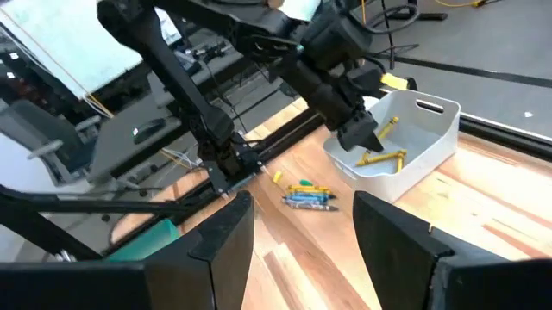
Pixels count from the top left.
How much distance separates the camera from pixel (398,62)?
96 inches
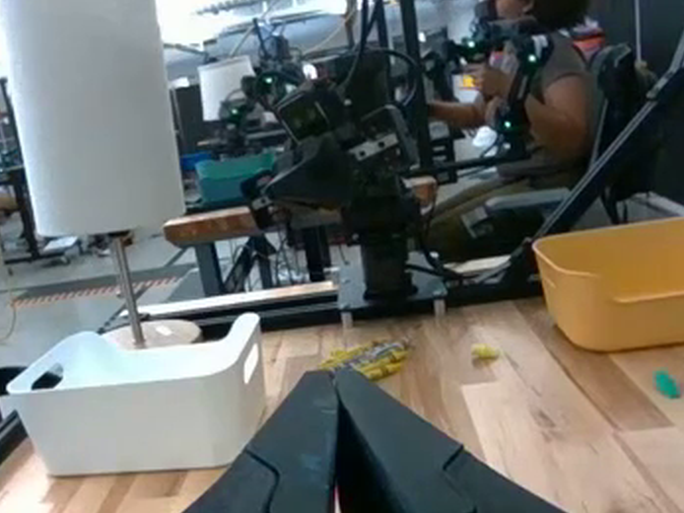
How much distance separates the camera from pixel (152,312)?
34 inches
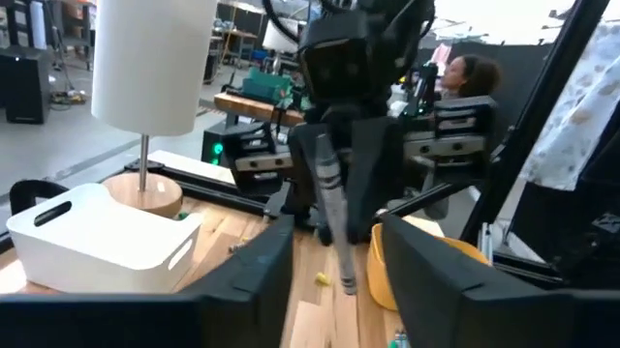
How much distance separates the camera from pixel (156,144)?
118 inches
